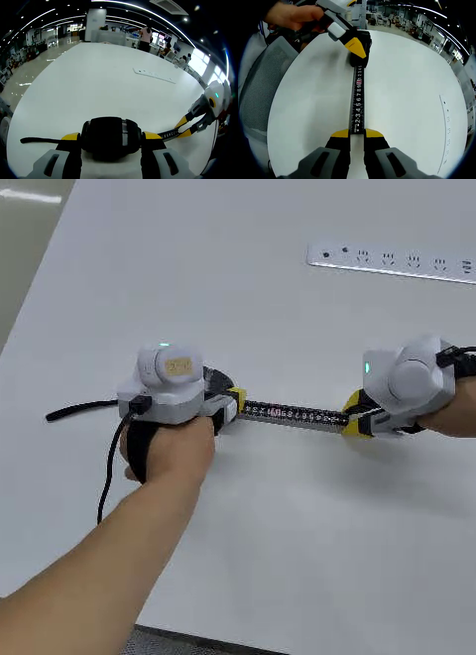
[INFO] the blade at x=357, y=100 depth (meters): 0.13
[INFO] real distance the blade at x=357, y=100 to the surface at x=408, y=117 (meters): 0.11
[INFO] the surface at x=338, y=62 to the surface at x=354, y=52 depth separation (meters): 0.07
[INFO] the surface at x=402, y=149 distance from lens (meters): 0.11
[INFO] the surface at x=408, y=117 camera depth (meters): 0.14
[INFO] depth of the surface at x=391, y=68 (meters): 0.20
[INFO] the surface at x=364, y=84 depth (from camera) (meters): 0.17
